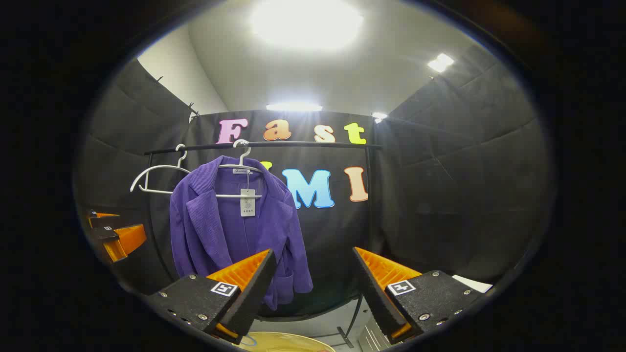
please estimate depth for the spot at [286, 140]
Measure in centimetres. 115.5 centimetres from the camera.
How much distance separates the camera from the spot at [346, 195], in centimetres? Somewhere near 106.3 centimetres.
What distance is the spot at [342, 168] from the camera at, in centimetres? The depth is 113.2 centimetres.
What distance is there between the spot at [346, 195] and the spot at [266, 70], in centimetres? They're about 219.0 centimetres apart.
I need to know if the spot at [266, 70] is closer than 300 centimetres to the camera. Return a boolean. True
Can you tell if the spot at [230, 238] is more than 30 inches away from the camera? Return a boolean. False
